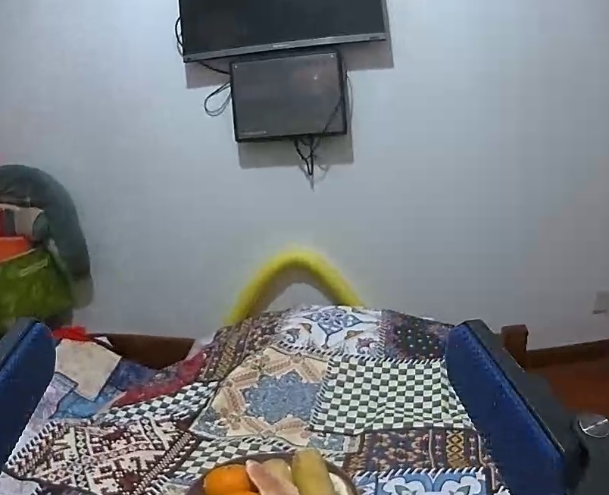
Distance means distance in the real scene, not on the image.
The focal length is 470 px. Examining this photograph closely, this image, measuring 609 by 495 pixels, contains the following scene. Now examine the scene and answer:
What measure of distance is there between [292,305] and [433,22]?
1155mm

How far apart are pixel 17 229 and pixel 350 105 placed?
1382 millimetres

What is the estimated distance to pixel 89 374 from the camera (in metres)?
1.10

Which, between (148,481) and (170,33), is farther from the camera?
(170,33)

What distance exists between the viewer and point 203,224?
175.0cm

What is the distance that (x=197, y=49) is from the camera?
152.1cm

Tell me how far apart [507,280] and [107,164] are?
5.323 feet

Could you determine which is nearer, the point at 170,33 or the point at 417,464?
the point at 417,464

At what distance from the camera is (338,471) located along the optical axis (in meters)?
0.51

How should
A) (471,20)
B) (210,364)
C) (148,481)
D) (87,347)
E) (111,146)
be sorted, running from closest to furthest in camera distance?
(148,481)
(210,364)
(87,347)
(471,20)
(111,146)

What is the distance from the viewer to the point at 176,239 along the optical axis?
5.836 feet

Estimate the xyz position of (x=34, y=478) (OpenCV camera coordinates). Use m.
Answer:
(-0.328, 0.307, 0.473)

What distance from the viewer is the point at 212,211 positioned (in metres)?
1.73

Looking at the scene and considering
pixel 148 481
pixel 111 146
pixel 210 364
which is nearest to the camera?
pixel 148 481

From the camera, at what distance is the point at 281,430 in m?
0.64

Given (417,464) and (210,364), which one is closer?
(417,464)

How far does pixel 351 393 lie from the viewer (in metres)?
0.74

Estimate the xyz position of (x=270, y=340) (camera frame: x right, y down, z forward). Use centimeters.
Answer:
(-6.2, 17.5, 86.6)

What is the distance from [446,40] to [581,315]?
119.7 cm

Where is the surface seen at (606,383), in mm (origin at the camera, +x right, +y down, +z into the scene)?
(1191, 559, 1509)

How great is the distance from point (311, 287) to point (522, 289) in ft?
2.68

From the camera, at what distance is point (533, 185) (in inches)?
61.41

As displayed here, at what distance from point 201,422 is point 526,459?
2.096ft
